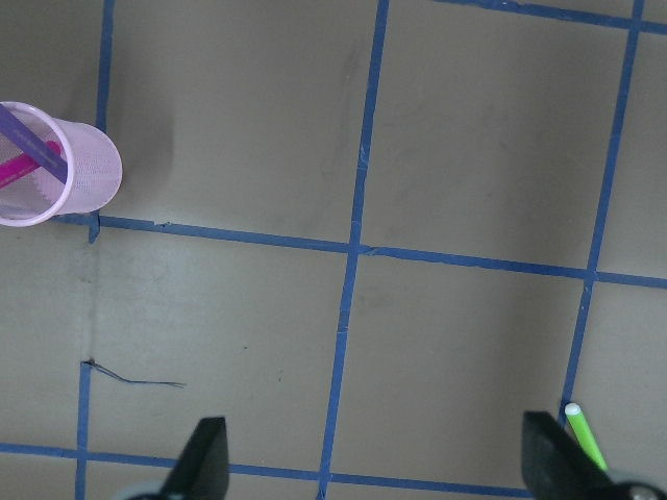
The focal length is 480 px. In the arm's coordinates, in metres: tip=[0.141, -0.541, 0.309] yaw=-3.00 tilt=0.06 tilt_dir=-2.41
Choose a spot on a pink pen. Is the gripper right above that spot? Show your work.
Pink pen: pixel (19, 166)
Where the gripper would land: (336, 287)
Error right in the picture ≈ -0.247 m
Error up in the picture ≈ 0.113 m
Picture right, in the arm's axes = (cos(yaw), sin(yaw)) = (cos(-3.00), sin(-3.00)) = (-0.990, -0.141)
Picture up, in the arm's axes = (-sin(yaw), cos(yaw)) = (0.141, -0.990)
Move = error right * picture right + error up * picture up = -0.247 * (-0.990, -0.141) + 0.113 * (0.141, -0.990) = (0.260, -0.077) m
Target = tip + move = (0.141, -0.541) + (0.260, -0.077) = (0.401, -0.618) m
Distance to move = sqrt(0.260^2 + (-0.077)^2) = 0.271 m
Lined up (within 0.02 m)? 0.271 >= 0.02, so no
